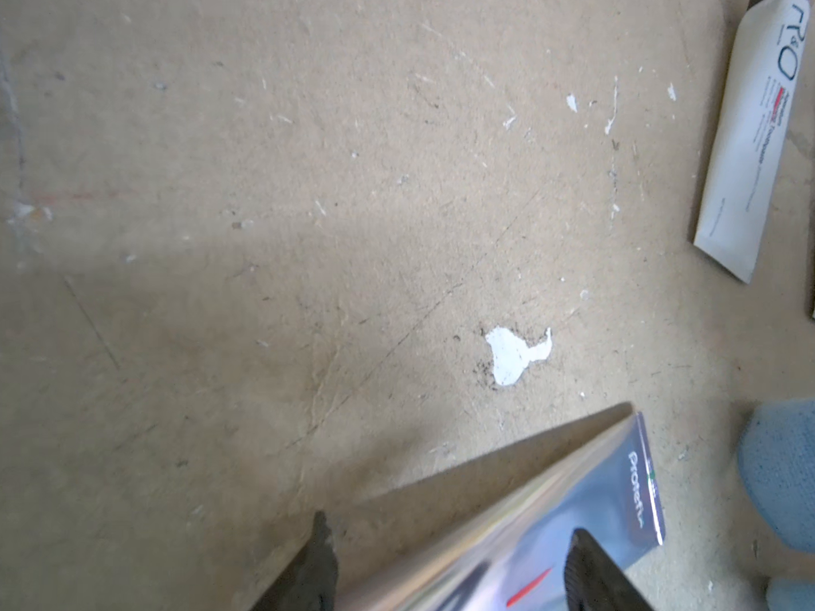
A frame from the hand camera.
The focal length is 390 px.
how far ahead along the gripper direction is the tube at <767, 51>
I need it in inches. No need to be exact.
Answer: Close to 7 inches.
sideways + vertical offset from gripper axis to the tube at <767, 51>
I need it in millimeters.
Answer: The gripper should go 164 millimeters right and 122 millimeters up.
